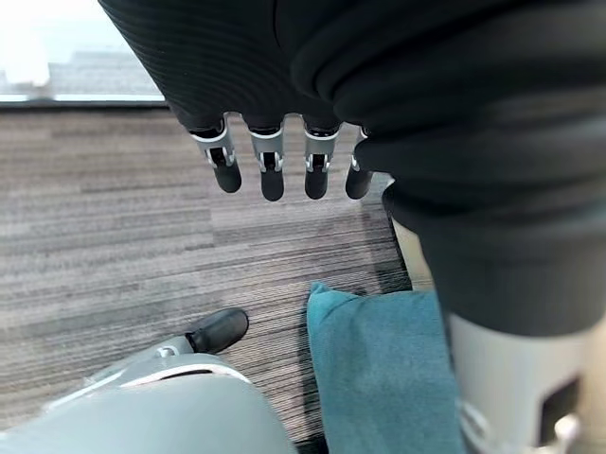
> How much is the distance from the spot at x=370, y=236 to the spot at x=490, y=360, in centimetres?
59.2
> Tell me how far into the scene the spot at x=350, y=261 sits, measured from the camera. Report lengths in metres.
0.623
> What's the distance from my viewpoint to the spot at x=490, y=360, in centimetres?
6.6
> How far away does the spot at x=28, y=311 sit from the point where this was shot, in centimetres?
47.4
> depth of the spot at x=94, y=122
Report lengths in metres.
0.571
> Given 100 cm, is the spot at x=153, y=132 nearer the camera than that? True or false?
true
